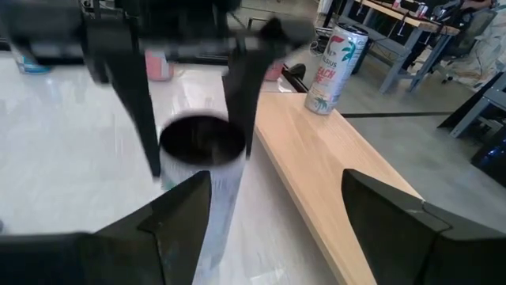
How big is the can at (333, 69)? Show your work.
Actual size ≈ 15.8 cm
Endpoints: (314, 112), (354, 26)
Apparent size = √((354 - 314)² + (112 - 26)²) = 95 px
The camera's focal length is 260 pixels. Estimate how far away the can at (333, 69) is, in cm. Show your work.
Depth = focal length × actual size / apparent size = 260 × 15.8 / 95 = 43.2 cm
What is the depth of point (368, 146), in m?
0.45
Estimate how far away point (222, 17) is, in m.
0.16
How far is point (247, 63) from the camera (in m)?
0.18
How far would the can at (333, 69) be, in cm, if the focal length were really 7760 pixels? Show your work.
Depth = focal length × actual size / apparent size = 7760 × 15.8 / 95 = 1290.6 cm
